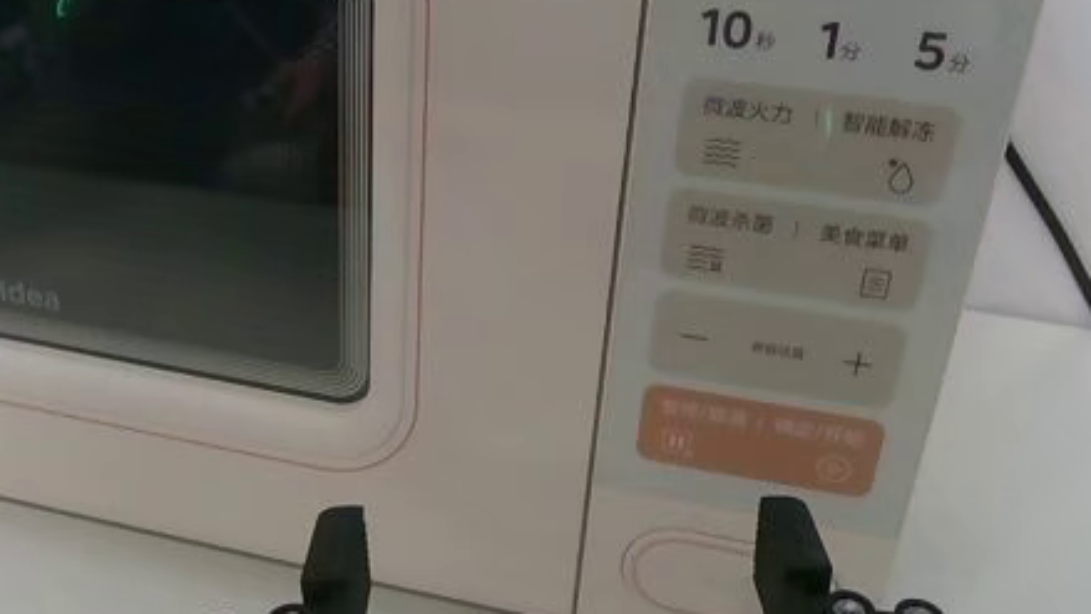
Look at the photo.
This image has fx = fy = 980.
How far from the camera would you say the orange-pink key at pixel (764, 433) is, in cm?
24.4 cm
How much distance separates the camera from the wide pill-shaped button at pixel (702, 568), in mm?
263 mm
